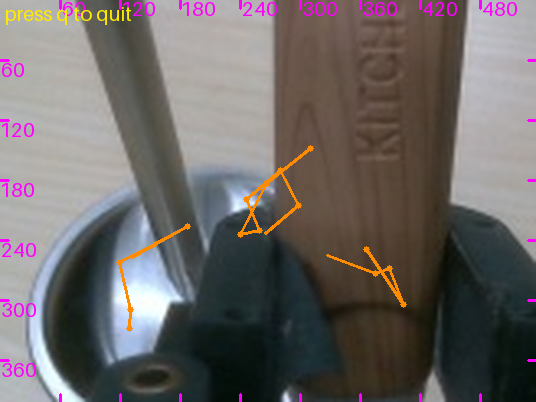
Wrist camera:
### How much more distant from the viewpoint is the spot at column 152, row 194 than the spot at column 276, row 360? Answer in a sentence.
The camera's distance to the spot at column 152, row 194 is greater than its distance to the spot at column 276, row 360 by 7.1 in.

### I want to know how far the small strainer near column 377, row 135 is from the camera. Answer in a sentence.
The small strainer near column 377, row 135 appears at a camera distance of 3.4 in.

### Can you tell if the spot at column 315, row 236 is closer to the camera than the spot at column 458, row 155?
Yes

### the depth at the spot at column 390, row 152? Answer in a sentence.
By my estimate, the spot at column 390, row 152 is 3.4 in from the camera.

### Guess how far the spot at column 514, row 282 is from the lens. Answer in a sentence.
The camera is separated from the spot at column 514, row 282 by 3.1 in.

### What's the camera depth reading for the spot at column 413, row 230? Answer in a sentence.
The camera is separated from the spot at column 413, row 230 by 3.5 in.

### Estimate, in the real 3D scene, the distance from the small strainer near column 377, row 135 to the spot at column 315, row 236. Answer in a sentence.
As the crow flies, the small strainer near column 377, row 135 to the spot at column 315, row 236 is 0.6 in.

